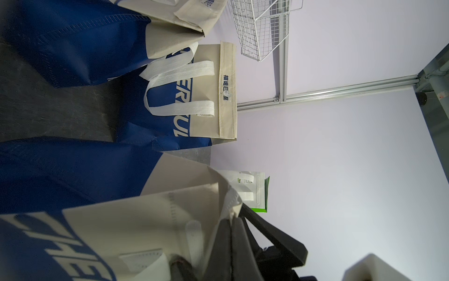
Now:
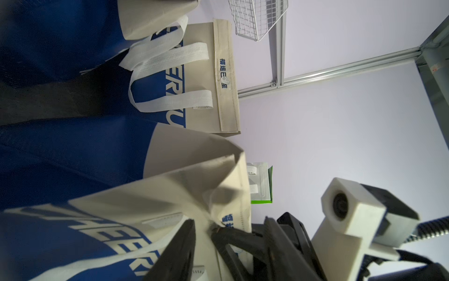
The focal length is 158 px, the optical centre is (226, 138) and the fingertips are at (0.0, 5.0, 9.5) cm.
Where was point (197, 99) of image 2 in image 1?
[201, 108]
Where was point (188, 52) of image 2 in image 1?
[197, 68]
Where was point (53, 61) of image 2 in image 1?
[90, 70]
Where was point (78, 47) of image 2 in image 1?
[111, 60]
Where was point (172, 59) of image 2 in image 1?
[183, 73]
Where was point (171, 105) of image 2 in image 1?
[178, 111]
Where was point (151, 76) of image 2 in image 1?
[164, 86]
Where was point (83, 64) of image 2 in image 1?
[113, 73]
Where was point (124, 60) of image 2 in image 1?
[144, 72]
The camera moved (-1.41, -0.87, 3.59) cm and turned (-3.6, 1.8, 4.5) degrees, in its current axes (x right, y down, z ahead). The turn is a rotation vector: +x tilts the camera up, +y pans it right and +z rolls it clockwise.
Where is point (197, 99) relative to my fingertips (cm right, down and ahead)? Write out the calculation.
In image 1: (201, 108)
Lens distortion: small
Corrected for the turn = (201, 108) rotated by (3.6, -1.8, -4.5) degrees = (193, 100)
Disparity in x = 193 - 197 = -4 px, too small to triangulate
Depth by eye ~ 24.1 cm
Right of the camera ~ -4.4 cm
Down from the camera ~ -5.6 cm
Offset = (right, down, depth) - fingertips = (-4.4, -5.6, 24.1) - (0.0, 5.0, 9.5) = (-4.4, -10.6, 14.6) cm
Between the fingers? no
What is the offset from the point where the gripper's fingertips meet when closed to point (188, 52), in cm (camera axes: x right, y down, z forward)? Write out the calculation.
In image 1: (197, 68)
Lens distortion: small
Corrected for the turn = (197, 68) rotated by (3.6, -1.8, -4.5) degrees = (185, 58)
Disparity in y = 58 - 52 = 6 px, too small to triangulate
Depth by eye ~ 25.5 cm
Right of the camera ~ -6.1 cm
Down from the camera ~ -13.0 cm
Offset = (right, down, depth) - fingertips = (-6.1, -13.0, 25.5) - (0.0, 5.0, 9.5) = (-6.1, -18.0, 16.0) cm
Between the fingers? no
